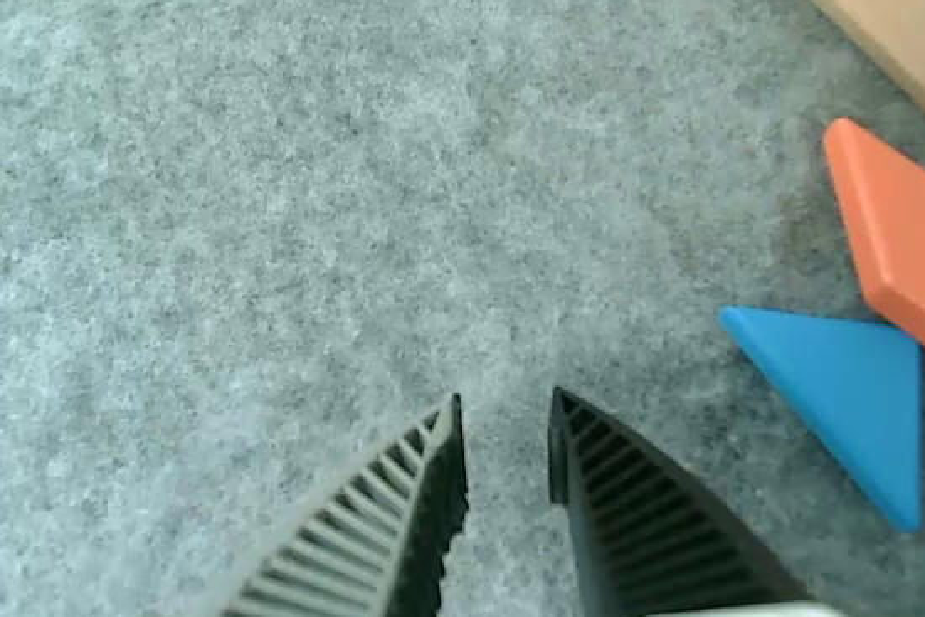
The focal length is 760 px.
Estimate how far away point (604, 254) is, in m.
0.135
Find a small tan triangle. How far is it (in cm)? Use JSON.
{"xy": [909, 10], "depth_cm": 13.3}
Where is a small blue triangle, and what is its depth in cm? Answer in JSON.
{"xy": [848, 404], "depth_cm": 12.1}
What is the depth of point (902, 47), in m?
0.132
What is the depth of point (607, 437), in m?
0.109
